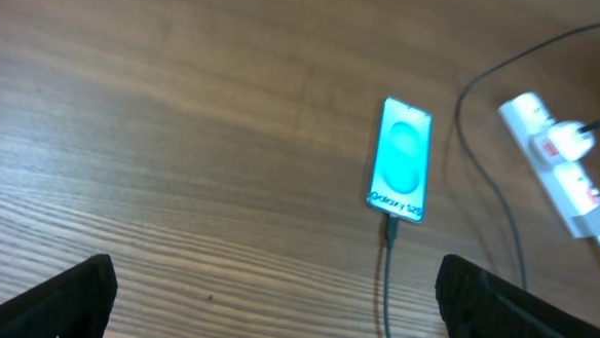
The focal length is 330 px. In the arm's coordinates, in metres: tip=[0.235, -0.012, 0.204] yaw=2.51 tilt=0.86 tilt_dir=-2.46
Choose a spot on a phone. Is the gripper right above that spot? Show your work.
Phone: pixel (399, 172)
Going straight down, the gripper lands at: (206, 277)
Error right in the picture ≈ 0.208 m
Error up in the picture ≈ 0.115 m
Picture right, in the arm's axes = (cos(yaw), sin(yaw)) = (cos(2.51), sin(2.51)) = (-0.807, 0.590)
Picture up, in the arm's axes = (-sin(yaw), cos(yaw)) = (-0.590, -0.807)
Move = error right × picture right + error up × picture up = 0.208 × (-0.807, 0.590) + 0.115 × (-0.590, -0.807) = (-0.236, 0.030) m
New position = tip + move = (0.235, -0.012) + (-0.236, 0.030) = (-0.001, 0.018) m
Distance to move = √((-0.236)² + 0.030²) = 0.238 m
Lined up (within 0.02 m)? 0.238 ≥ 0.02, so no
